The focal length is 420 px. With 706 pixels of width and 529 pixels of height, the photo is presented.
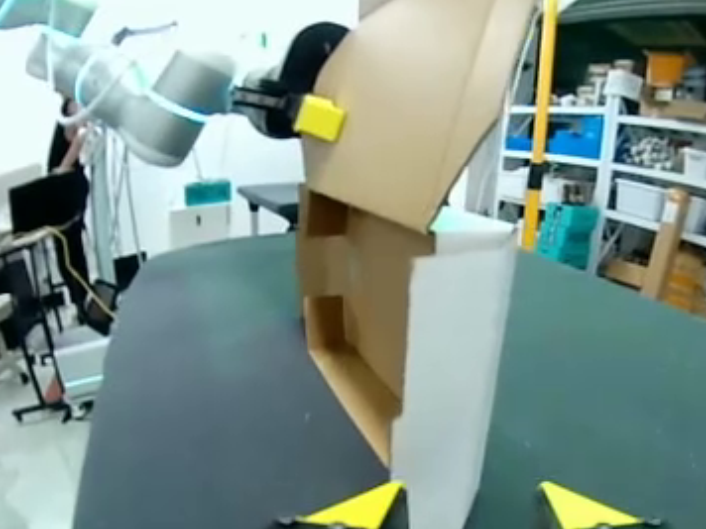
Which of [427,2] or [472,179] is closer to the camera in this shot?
[427,2]

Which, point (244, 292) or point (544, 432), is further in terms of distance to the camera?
point (244, 292)

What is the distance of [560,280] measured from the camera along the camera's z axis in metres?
0.58

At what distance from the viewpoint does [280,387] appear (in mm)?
299

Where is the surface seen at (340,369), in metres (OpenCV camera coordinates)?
(-0.012, 0.081, 0.321)

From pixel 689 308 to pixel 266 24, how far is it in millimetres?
3647

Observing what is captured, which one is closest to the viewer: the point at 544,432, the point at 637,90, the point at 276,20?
the point at 544,432

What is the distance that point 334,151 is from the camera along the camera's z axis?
0.26 meters

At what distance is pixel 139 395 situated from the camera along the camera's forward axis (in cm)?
28.6

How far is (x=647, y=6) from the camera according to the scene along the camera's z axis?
7.400 ft

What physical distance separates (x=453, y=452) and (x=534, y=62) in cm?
418.0

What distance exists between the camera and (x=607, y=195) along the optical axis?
2.52m

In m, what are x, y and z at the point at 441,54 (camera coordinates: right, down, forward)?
(0.032, -0.092, 0.161)

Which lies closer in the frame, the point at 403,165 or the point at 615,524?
the point at 615,524

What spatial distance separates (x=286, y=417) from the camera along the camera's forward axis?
0.26 meters

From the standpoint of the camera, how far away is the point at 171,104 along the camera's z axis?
17.72 inches

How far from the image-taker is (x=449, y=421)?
0.457 feet

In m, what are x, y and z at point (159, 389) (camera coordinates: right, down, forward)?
(-0.159, 0.089, 0.295)

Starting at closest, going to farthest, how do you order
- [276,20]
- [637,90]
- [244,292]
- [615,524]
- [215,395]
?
[615,524] → [215,395] → [244,292] → [637,90] → [276,20]

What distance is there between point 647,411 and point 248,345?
340 mm

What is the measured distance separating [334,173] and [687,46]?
3646 mm

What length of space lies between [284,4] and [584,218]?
2848 millimetres

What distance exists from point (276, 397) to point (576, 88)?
3.88 meters
